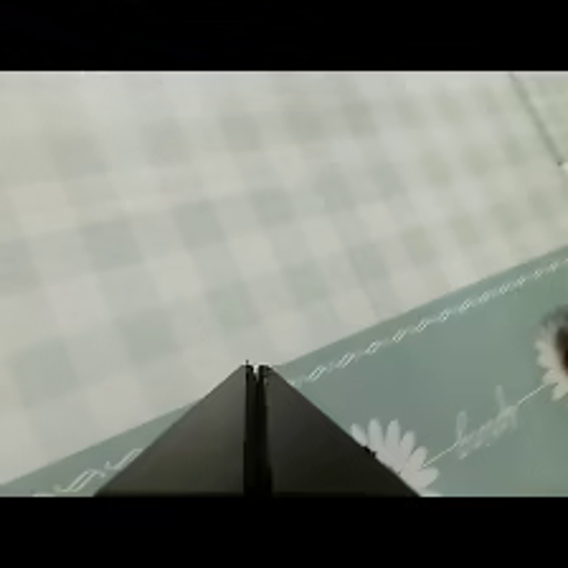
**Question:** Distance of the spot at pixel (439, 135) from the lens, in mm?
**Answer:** About 688 mm

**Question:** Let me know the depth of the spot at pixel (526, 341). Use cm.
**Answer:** About 65.2 cm

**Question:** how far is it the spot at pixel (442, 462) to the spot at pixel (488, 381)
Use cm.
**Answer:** About 10.8 cm

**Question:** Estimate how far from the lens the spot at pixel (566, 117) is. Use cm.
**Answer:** About 82.6 cm

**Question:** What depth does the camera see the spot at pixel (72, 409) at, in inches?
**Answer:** About 16.0 in

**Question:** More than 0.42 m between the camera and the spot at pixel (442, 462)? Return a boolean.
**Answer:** True

